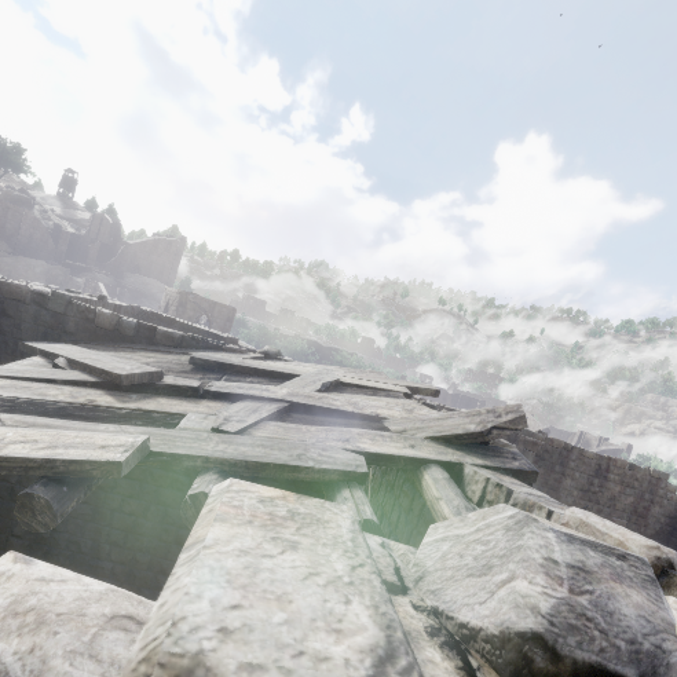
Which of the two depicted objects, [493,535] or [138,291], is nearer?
[493,535]

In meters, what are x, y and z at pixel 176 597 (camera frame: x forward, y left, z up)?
(0.68, 0.27, -0.43)

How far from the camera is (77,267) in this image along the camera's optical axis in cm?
6812

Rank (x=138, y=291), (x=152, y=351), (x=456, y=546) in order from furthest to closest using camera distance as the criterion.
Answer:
(x=138, y=291)
(x=152, y=351)
(x=456, y=546)

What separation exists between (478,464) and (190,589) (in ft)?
17.0

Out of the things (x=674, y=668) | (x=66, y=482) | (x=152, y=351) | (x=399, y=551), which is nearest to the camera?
(x=674, y=668)

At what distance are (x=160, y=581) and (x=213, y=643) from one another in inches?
459

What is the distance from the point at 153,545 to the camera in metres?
9.99

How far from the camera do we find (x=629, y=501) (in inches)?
882

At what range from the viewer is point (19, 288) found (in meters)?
9.61

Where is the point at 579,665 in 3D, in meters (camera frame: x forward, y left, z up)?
(0.80, -0.44, -0.61)

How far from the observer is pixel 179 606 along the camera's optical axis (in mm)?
649

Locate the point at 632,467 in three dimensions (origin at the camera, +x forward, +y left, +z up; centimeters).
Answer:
(2233, -1451, -651)

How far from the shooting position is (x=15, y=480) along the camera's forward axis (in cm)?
963

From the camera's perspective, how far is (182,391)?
21.0 feet

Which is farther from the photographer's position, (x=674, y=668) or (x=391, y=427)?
(x=391, y=427)

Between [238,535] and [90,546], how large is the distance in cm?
1154

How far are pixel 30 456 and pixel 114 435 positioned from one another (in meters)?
0.75

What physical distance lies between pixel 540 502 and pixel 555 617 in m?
3.58

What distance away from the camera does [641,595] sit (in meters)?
0.94

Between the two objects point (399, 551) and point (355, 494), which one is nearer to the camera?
point (399, 551)

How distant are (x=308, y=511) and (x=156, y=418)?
4868mm

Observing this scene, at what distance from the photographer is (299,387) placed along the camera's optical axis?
24.7ft
